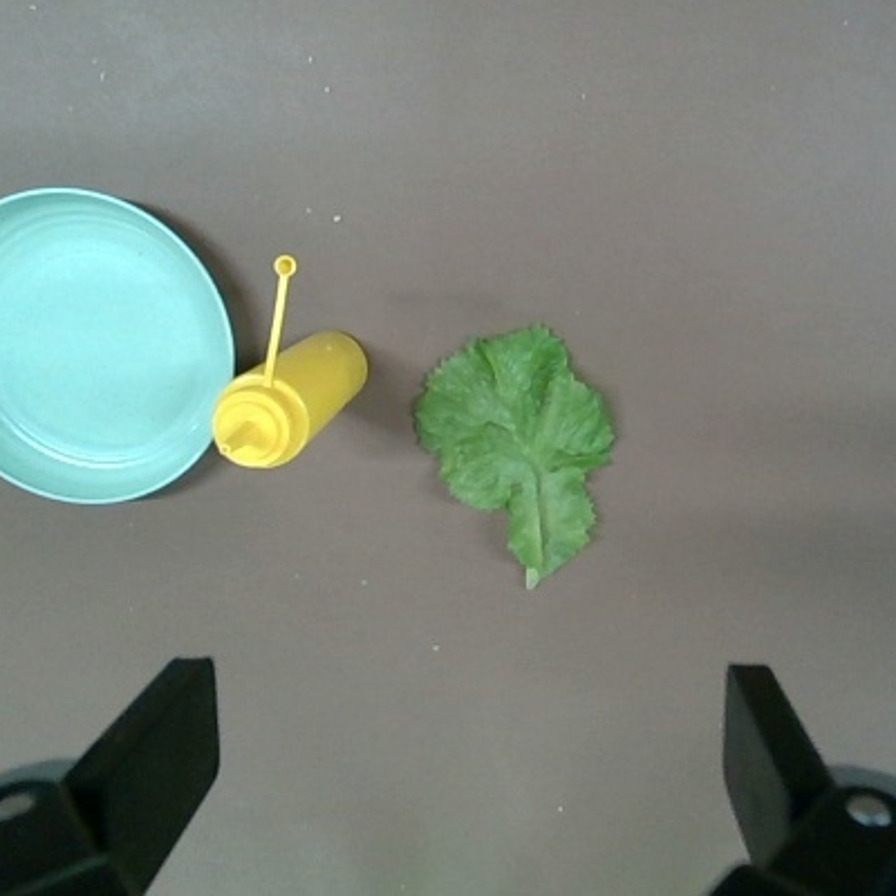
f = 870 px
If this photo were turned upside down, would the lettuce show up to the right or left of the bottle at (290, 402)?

left

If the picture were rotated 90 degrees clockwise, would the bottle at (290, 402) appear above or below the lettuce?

above

